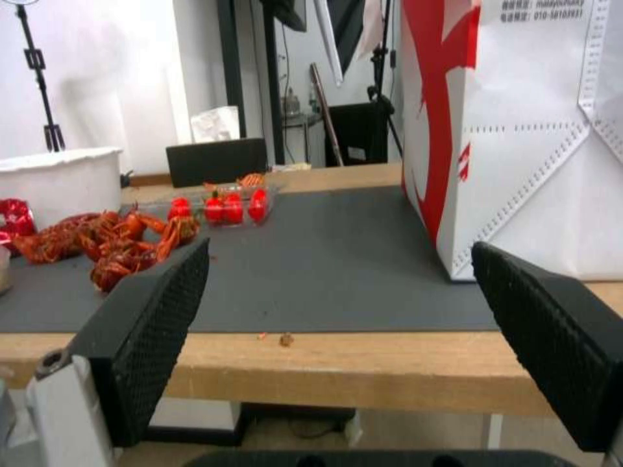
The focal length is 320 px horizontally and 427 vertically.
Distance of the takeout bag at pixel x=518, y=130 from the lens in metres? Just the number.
0.242
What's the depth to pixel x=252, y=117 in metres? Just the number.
1.277
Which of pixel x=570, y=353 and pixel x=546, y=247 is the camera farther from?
pixel x=546, y=247
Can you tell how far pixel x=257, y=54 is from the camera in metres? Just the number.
1.340
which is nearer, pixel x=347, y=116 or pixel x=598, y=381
pixel x=598, y=381
